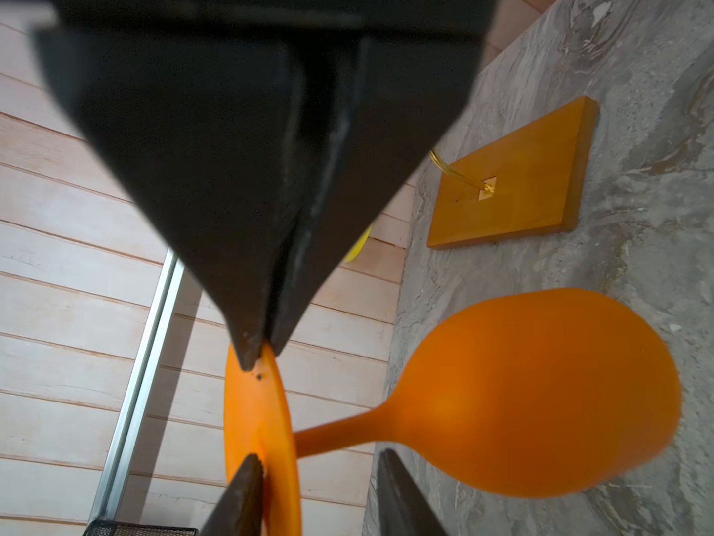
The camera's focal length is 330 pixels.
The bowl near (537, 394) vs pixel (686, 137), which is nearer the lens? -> The bowl near (537, 394) is in front.
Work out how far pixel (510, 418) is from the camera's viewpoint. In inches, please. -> Somewhere near 4.5 inches.
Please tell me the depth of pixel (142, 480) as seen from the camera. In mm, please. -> Estimated at 435 millimetres.
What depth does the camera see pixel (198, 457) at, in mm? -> Depth: 468 millimetres.
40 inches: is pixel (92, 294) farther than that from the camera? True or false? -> False
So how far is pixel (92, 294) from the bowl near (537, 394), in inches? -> About 21.9 inches.
